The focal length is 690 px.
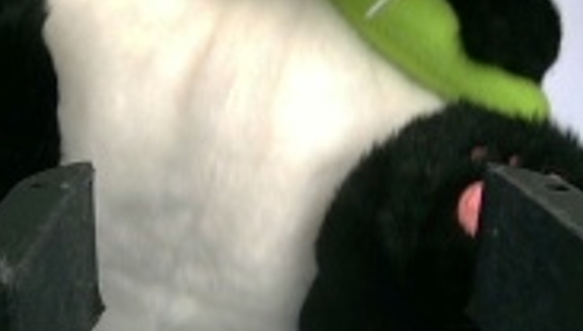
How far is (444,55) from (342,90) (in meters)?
0.023

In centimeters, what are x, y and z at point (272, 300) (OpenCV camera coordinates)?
(-0.4, 2.5, 12.9)

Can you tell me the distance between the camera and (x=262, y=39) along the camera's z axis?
0.435 ft

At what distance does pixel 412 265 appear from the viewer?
10.1 centimetres

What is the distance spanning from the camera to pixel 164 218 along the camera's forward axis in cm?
12.8

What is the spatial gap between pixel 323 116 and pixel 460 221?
0.037m

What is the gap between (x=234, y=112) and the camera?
126mm

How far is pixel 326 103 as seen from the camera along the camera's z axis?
13.1 cm

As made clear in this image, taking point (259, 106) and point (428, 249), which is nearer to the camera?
point (428, 249)

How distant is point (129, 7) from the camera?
0.430ft

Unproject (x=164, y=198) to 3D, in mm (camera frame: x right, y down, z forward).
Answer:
(-24, 6, 127)

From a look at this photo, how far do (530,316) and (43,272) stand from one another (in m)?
0.058

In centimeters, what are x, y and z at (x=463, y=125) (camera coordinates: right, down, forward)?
(2.7, -0.6, 11.4)

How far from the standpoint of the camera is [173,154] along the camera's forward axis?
0.415ft

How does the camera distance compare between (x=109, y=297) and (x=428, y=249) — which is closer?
(x=428, y=249)

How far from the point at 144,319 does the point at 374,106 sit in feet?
0.200

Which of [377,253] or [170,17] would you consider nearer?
[377,253]

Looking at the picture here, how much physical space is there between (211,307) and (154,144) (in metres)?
0.033

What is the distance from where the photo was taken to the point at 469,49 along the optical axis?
14.1 centimetres

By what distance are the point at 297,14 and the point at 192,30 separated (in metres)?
0.021

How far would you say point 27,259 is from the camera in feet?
0.230
